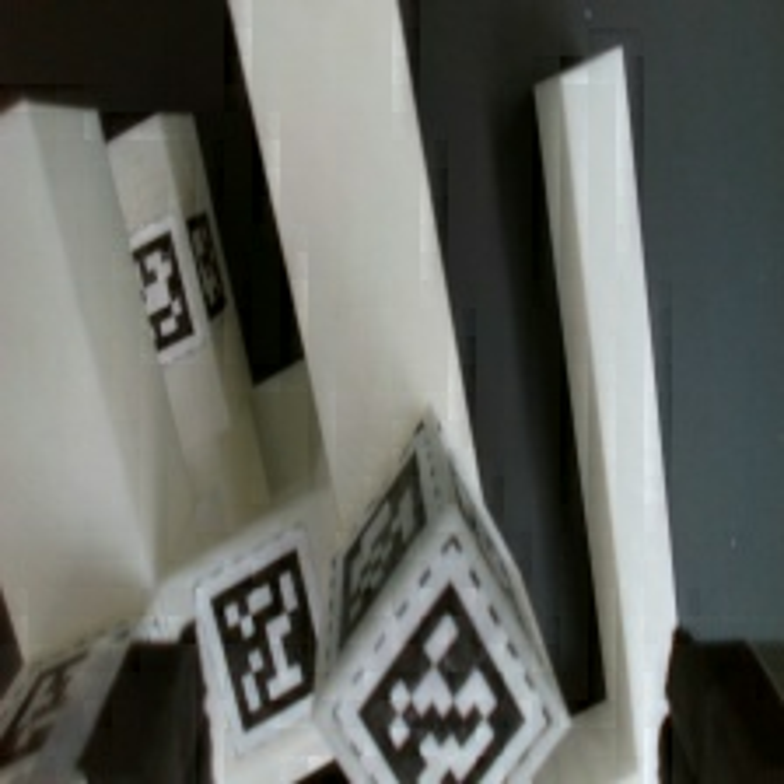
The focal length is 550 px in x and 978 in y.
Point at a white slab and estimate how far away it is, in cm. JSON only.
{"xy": [327, 82], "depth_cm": 10.6}
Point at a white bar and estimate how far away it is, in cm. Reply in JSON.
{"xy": [92, 481], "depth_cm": 11.2}
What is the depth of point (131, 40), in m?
0.195
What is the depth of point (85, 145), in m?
0.123
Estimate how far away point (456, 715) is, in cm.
9.0
